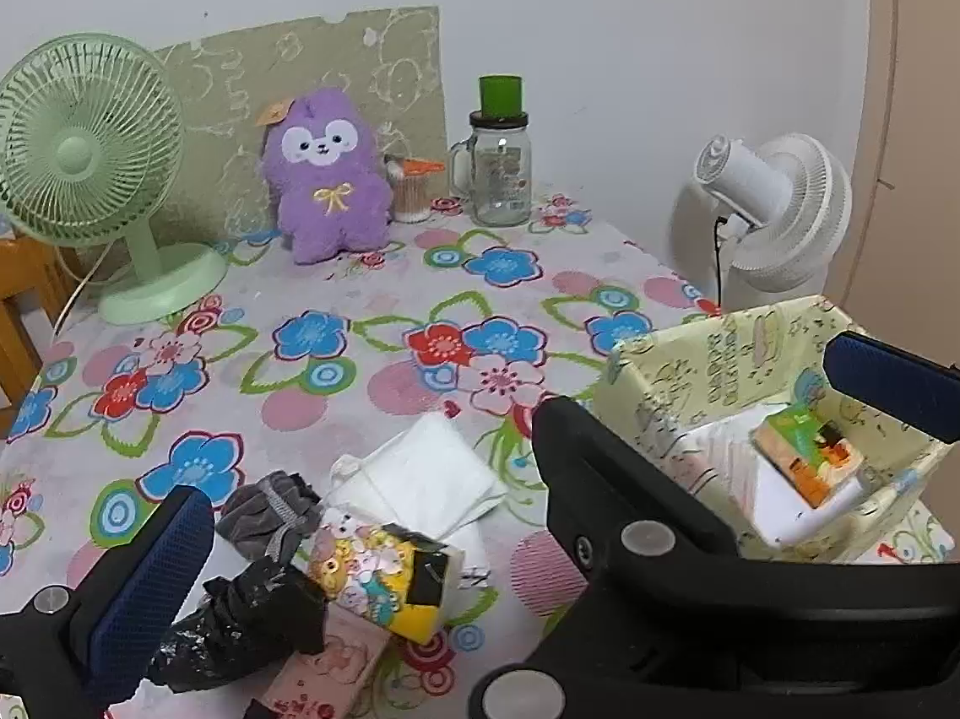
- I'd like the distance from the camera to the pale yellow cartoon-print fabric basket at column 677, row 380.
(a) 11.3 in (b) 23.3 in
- a
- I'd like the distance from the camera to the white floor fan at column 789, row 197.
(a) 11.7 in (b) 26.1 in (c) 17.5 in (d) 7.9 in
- b
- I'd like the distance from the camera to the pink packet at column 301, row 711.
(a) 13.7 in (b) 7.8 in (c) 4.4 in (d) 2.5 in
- b
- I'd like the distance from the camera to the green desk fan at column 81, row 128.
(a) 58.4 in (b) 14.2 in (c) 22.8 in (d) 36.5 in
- b
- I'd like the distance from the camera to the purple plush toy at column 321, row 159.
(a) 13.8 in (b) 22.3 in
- b
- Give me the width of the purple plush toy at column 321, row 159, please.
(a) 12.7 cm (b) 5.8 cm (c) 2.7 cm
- a
